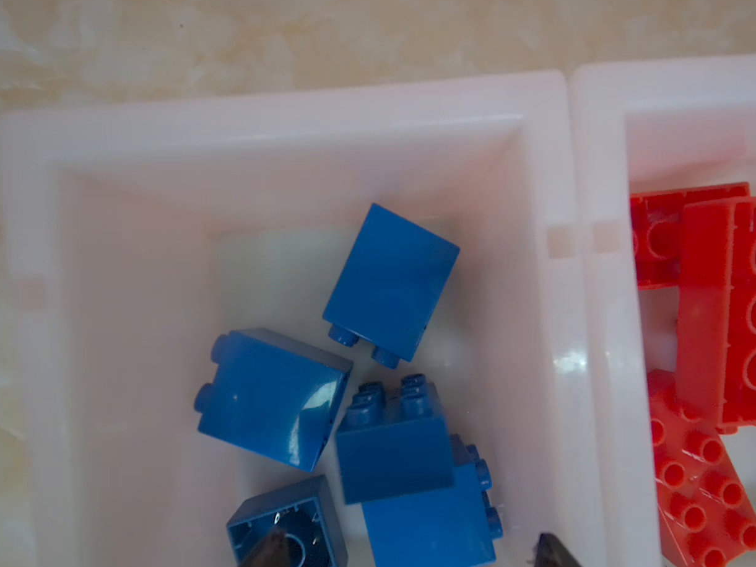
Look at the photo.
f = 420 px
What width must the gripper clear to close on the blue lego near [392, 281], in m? 0.031 m
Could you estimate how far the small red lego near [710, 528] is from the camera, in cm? 15.1 cm
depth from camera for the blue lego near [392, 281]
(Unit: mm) 135 mm
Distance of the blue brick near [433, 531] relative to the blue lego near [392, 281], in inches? 3.0 in
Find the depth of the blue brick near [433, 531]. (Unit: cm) 13.4 cm
